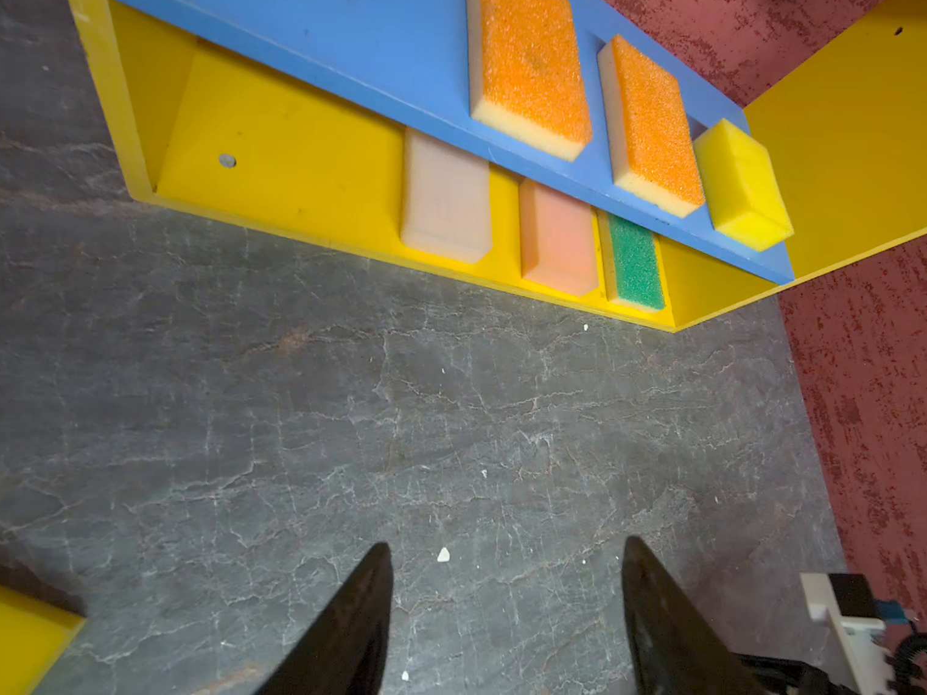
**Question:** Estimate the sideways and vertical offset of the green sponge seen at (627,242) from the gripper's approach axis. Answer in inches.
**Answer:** 5.4 in to the right and 1.5 in down

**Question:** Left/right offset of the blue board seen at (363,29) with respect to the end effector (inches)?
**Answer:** 2.6 in to the left

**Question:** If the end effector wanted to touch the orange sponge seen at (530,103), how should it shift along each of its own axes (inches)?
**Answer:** 0.6 in to the right, 3.5 in up and 7.2 in forward

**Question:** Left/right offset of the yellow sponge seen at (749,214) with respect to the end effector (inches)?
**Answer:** 7.4 in to the right

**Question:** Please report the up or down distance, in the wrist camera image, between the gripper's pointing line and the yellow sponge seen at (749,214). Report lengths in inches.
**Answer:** 0.8 in up

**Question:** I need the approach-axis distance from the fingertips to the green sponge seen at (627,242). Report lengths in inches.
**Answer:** 15.1 in

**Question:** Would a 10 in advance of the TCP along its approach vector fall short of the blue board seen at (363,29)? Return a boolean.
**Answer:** false

